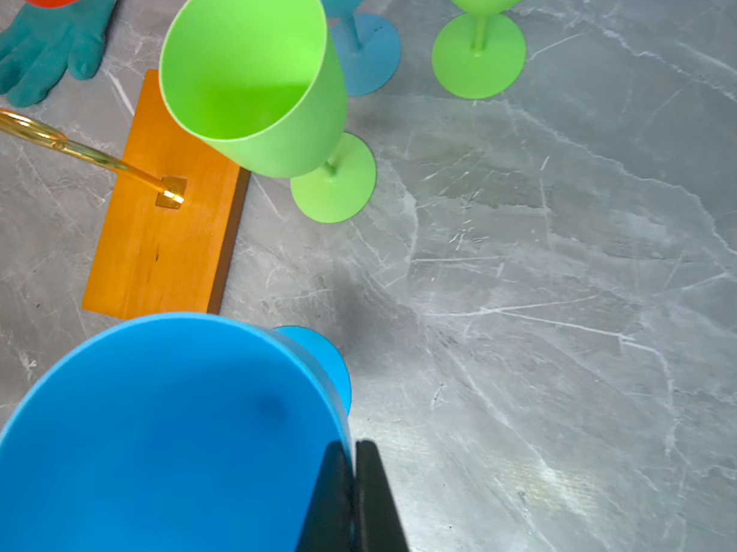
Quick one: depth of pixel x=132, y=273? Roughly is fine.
About 337 mm.
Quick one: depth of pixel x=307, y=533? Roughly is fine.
About 72 mm.
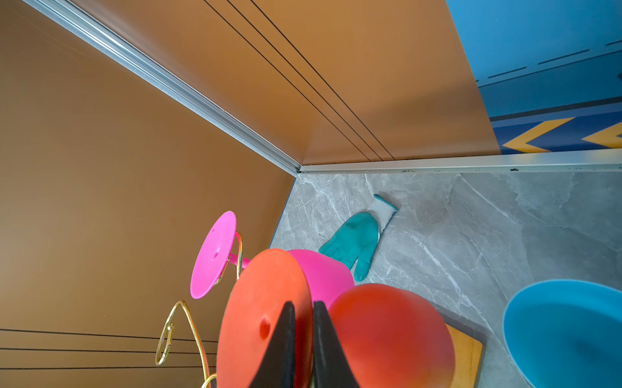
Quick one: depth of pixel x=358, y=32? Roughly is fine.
About 292 mm.
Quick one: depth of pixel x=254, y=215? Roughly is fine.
About 781 mm.
